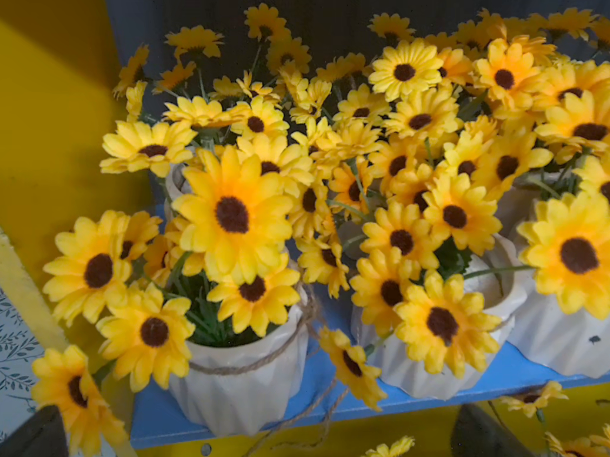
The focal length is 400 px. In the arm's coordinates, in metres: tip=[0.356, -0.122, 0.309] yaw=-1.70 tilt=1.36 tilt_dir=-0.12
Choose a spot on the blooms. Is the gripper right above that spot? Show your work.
Blooms: at (234, 214)
Where the gripper would land: below the picture
Gap right in the picture ≈ -0.006 m
Gap up in the picture ≈ 0.047 m
Picture right, in the arm's axes = (cos(yaw), sin(yaw)) = (cos(-1.70), sin(-1.70)) = (-0.129, -0.992)
Picture up, in the arm's axes = (-sin(yaw), cos(yaw)) = (0.992, -0.129)
Move = gap right × picture right + gap up × picture up = -0.006 × (-0.129, -0.992) + 0.047 × (0.992, -0.129) = (0.047, 0.000) m
Goal = tip + move = (0.356, -0.122) + (0.047, 0.000) = (0.403, -0.122) m
Length of the move = √(0.047² + 0.000²) = 0.047 m
Lined up (within 0.02 m)? 0.047 ≥ 0.02, so no
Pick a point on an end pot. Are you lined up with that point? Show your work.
End pot: at (240, 384)
Where the gripper would land: below the picture
Gap right in the picture ≈ -0.009 m
Gap up in the picture ≈ 0.057 m
Picture right, in the arm's axes = (cos(yaw), sin(yaw)) = (cos(-1.70), sin(-1.70)) = (-0.129, -0.992)
Picture up, in the arm's axes = (-sin(yaw), cos(yaw)) = (0.992, -0.129)
Move = gap right × picture right + gap up × picture up = -0.009 × (-0.129, -0.992) + 0.057 × (0.992, -0.129) = (0.058, 0.002) m
Goal = tip + move = (0.356, -0.122) + (0.058, 0.002) = (0.414, -0.120) m
Length of the move = √(0.058² + 0.002²) = 0.058 m
Lined up (within 0.02 m)? 0.058 ≥ 0.02, so no
